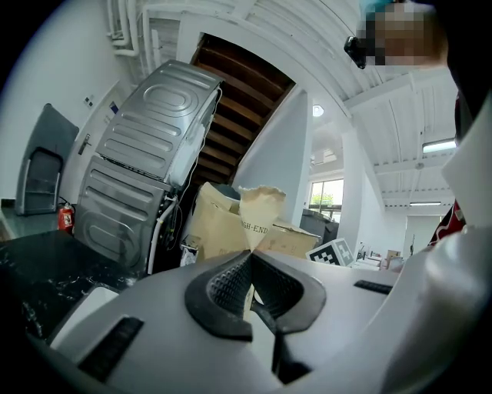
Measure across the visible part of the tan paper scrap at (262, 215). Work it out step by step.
True size ≈ 5.2 cm
Endpoints: (262, 185), (262, 239)
Apparent size = 239 − 185 = 54 px
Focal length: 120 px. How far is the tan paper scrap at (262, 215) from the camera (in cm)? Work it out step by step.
Depth = focal length × true size / apparent size = 120 × 5.2 / 54 = 11.6 cm
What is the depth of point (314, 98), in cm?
107.8
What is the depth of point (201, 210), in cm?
41.8
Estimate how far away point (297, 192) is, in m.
0.82
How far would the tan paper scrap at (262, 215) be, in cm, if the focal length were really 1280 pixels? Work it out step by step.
Depth = focal length × true size / apparent size = 1280 × 5.2 / 54 = 123.3 cm
